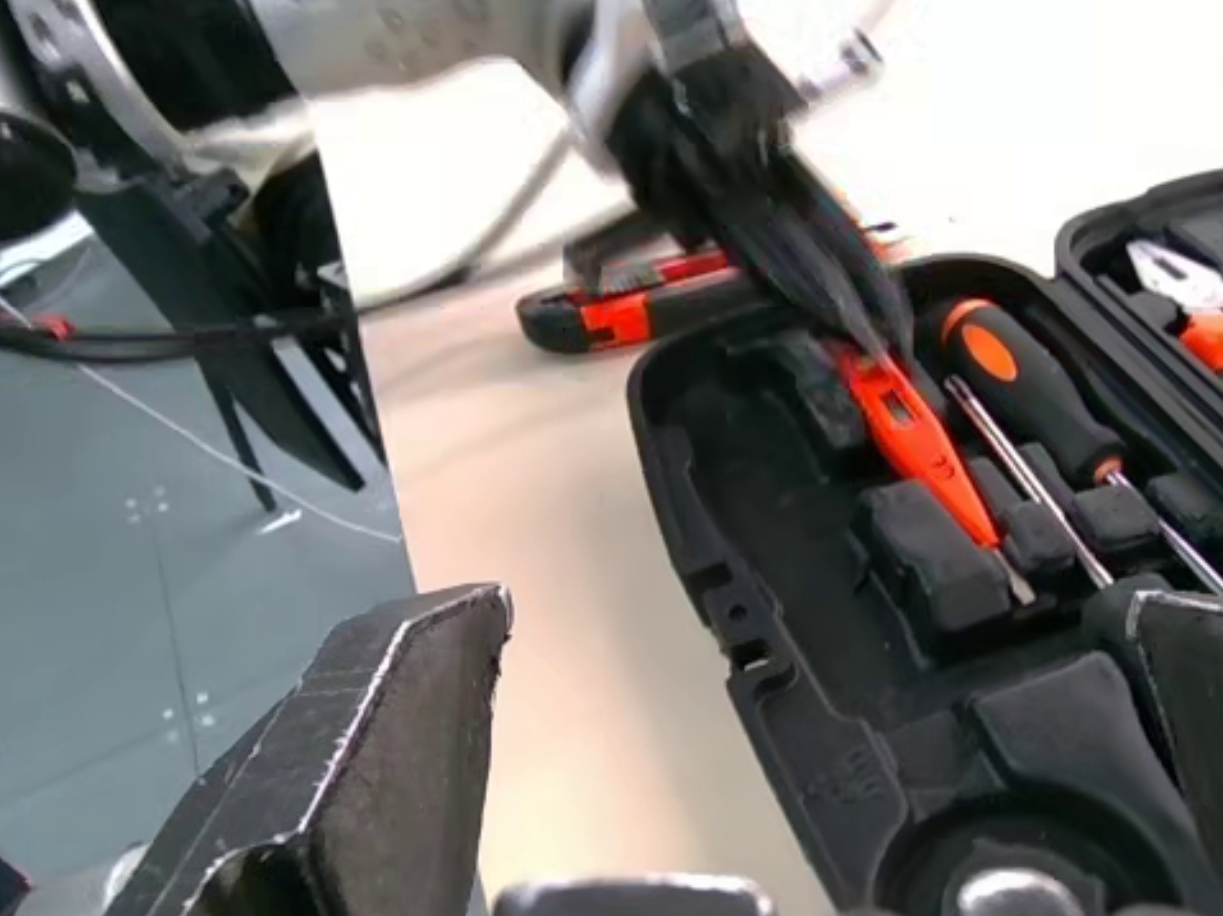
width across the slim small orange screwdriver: 2 cm.
